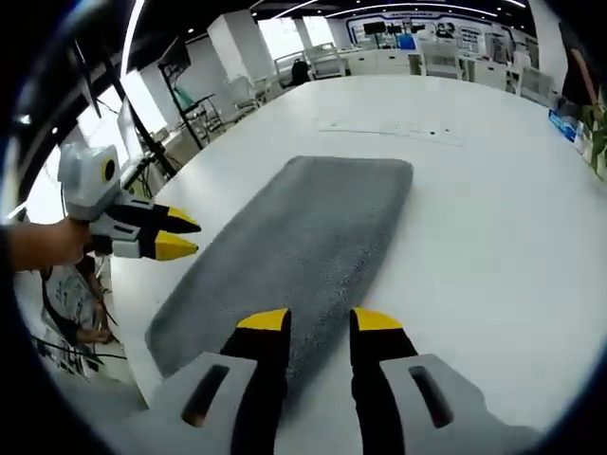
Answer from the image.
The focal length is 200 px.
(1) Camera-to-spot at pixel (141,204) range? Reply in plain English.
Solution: 180 mm or so.
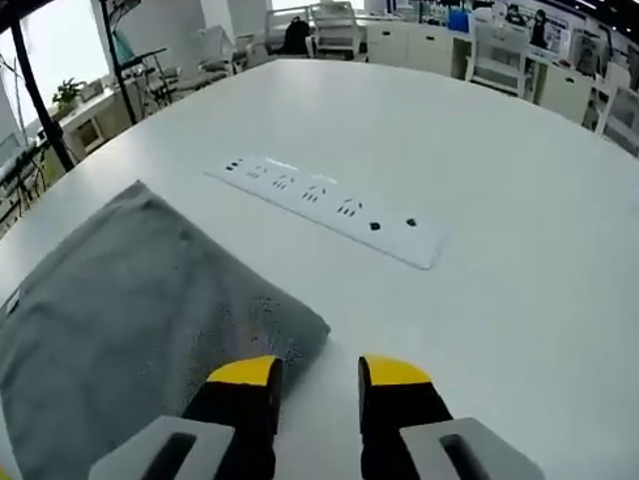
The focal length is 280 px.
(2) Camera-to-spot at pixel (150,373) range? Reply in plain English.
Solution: 157 mm or so.
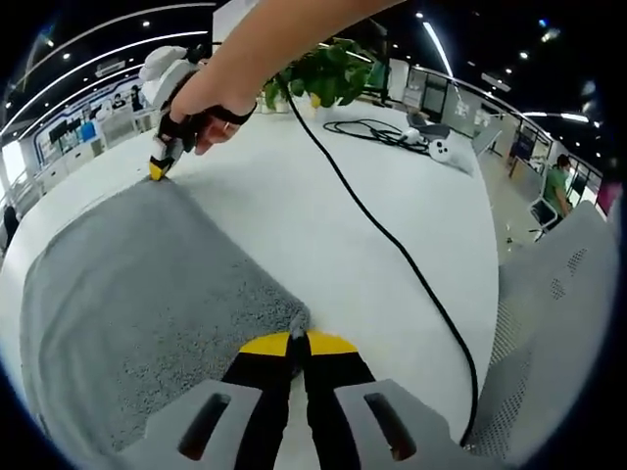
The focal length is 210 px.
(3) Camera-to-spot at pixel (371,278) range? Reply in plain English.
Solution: 164 mm or so.
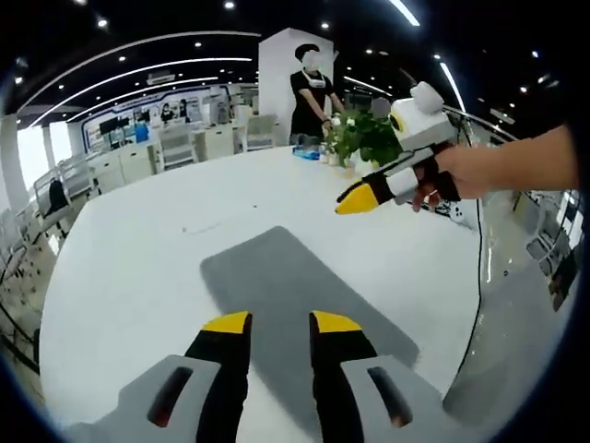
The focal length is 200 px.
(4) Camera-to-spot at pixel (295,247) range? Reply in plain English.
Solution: 394 mm or so.
